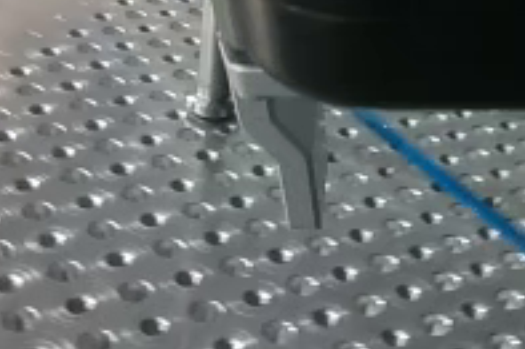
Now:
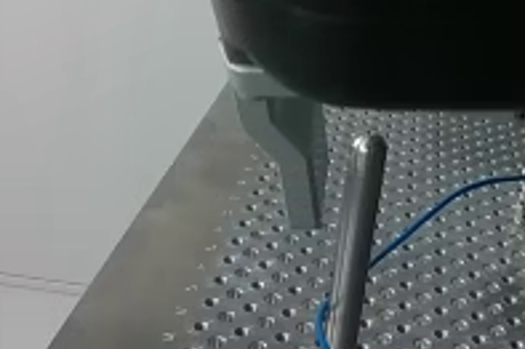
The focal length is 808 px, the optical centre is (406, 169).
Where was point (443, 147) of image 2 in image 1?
out of view
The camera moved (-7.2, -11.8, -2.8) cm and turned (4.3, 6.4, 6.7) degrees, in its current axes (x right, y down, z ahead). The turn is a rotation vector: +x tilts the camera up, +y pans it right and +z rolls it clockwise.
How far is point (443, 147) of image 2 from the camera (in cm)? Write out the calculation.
In image 1: out of view, so can't triangulate
Estimated depth ≈ 63.0 cm
